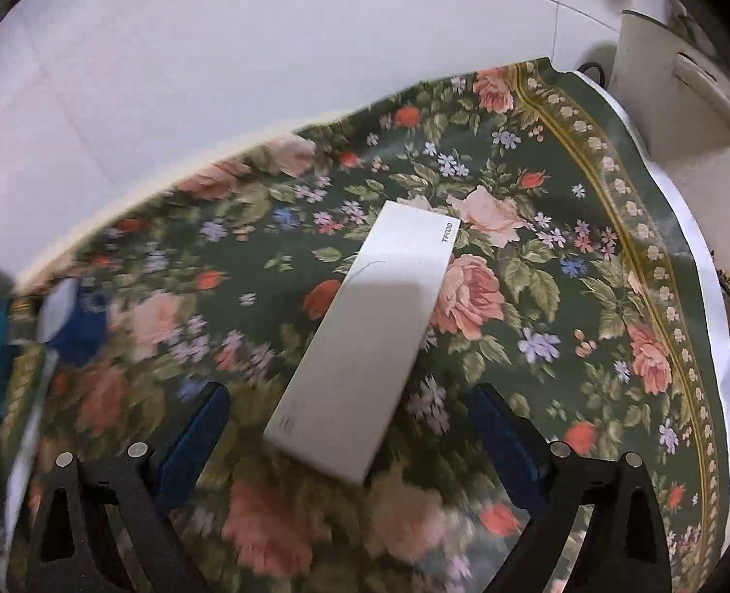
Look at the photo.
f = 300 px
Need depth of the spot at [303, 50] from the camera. I'd estimate 156 millimeters.
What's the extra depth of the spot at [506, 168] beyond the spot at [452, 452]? Depth difference is 80 millimeters.
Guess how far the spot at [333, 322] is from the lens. It's about 154 millimeters away.
